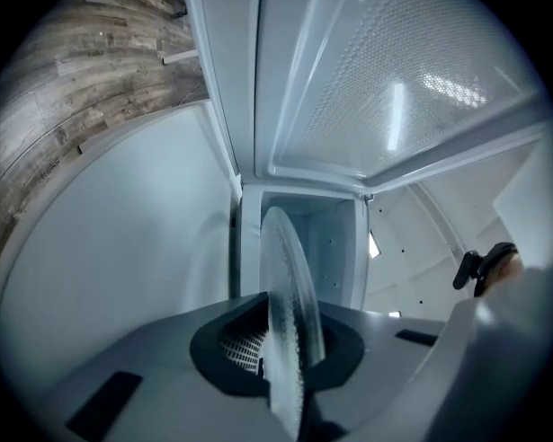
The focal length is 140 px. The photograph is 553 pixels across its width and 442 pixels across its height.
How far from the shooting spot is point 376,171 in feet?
0.50

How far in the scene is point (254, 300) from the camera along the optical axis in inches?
3.62

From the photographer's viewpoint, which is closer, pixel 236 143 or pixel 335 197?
pixel 236 143

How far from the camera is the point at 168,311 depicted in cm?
4.9

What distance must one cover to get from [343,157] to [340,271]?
245 millimetres

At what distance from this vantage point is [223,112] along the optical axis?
0.07 metres

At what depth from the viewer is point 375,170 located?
152mm

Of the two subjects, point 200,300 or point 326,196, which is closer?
point 200,300

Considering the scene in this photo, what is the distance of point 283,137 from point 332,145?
4.8cm

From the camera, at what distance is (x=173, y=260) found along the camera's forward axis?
0.194ft

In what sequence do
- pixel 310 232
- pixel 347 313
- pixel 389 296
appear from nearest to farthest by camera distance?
pixel 347 313
pixel 310 232
pixel 389 296

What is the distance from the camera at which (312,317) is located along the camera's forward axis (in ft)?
0.21

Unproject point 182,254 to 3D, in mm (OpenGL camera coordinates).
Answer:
(-56, -20, -70)

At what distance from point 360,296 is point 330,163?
24.3cm

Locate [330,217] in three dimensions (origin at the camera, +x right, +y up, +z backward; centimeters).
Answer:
(13.5, 0.8, -32.8)

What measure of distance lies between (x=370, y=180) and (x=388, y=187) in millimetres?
34

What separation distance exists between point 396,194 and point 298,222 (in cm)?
303.1

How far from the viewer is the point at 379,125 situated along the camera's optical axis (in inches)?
3.14

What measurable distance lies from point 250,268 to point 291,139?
168 mm

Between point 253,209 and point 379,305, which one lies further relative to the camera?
point 379,305

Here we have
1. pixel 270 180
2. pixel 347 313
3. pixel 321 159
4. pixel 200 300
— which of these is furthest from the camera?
pixel 270 180

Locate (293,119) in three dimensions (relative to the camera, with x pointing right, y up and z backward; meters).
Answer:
(0.013, 0.075, -0.087)

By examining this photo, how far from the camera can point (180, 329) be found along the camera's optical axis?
47mm
